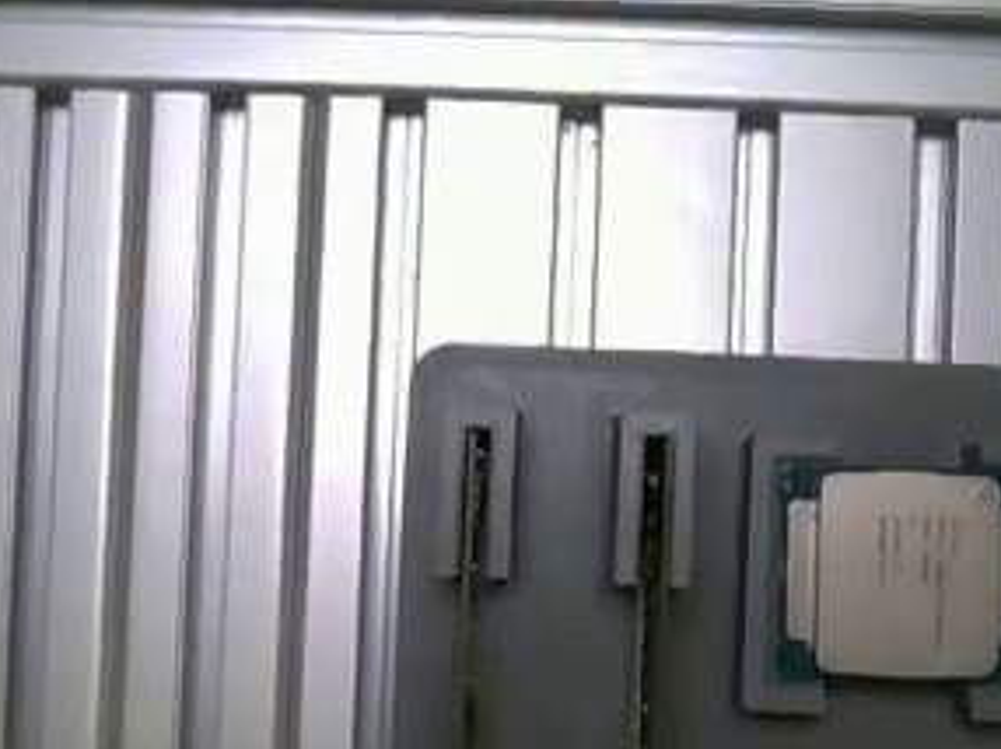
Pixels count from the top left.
For the square silver processor chip, the width is 3.8 cm.
